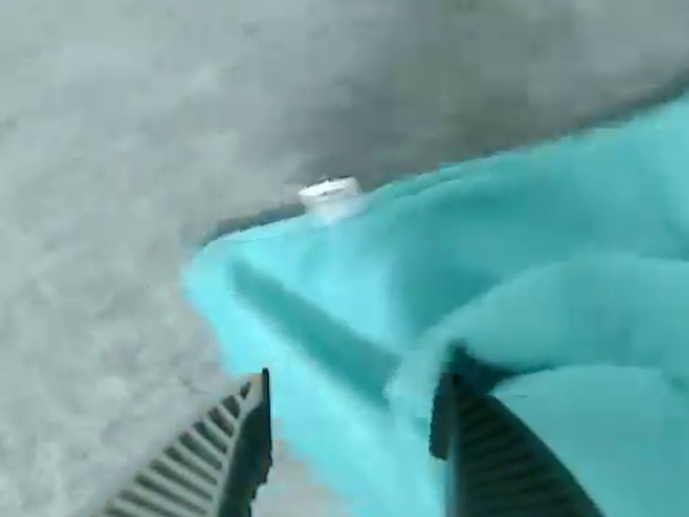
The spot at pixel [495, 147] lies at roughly 0.20 m from the camera.
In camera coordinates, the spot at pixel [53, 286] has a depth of 0.22 m.
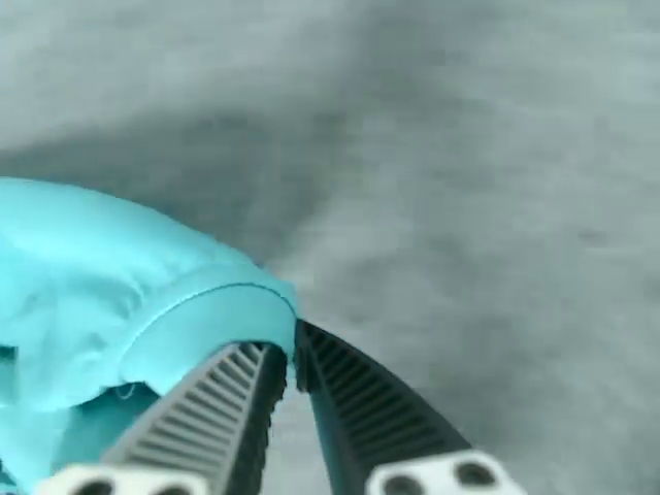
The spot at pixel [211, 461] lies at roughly 0.08 m from the camera.
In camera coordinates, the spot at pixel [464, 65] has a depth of 0.24 m.
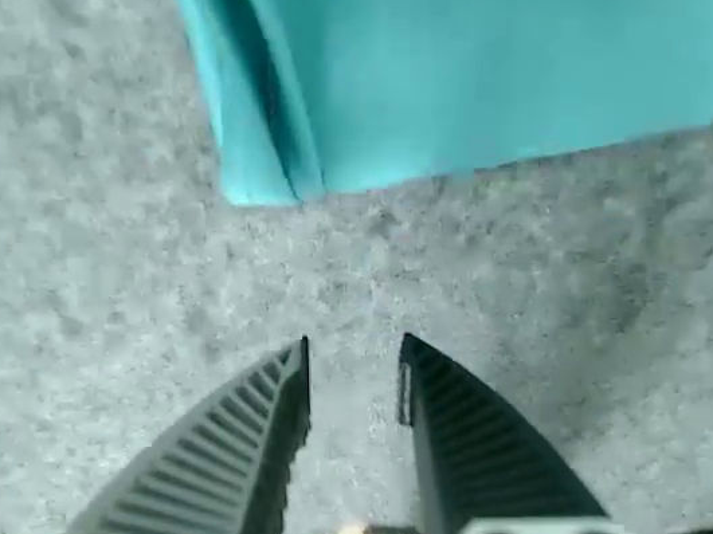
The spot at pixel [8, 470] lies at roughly 0.21 m from the camera.
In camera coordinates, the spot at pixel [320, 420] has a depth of 0.20 m.
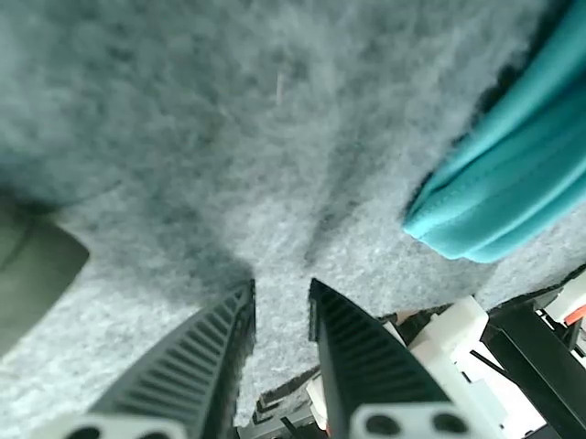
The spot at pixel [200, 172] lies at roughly 0.08 m from the camera.
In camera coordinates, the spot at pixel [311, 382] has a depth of 0.21 m.
